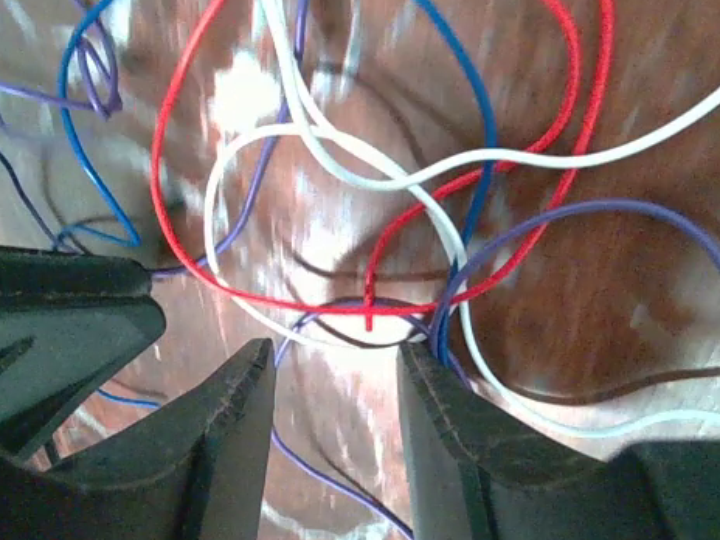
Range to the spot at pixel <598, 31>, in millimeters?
~101 mm
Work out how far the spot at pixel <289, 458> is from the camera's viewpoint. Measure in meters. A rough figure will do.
~0.20 m
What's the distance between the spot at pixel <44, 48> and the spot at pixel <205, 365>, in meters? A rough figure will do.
~0.10 m
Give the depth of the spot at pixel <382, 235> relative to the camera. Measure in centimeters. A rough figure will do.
~14 cm
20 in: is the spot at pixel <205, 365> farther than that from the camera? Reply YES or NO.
NO
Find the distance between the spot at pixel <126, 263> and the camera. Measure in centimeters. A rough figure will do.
~18 cm
